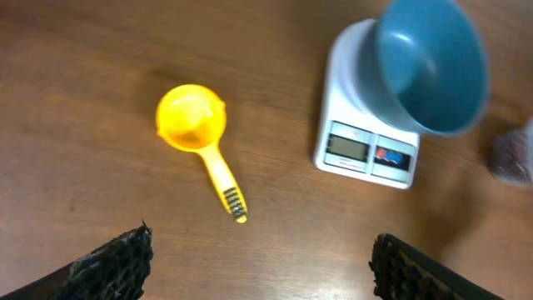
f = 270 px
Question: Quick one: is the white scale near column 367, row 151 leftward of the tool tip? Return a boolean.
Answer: false

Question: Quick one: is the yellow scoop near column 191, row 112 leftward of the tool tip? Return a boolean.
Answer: true

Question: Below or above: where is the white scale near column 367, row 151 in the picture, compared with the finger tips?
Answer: above

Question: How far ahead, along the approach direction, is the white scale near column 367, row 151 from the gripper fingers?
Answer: approximately 24.7 cm

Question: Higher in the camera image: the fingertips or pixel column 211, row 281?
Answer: the fingertips

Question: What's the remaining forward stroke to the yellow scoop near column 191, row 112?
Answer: approximately 19.9 cm

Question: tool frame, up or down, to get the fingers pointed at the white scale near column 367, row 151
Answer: down

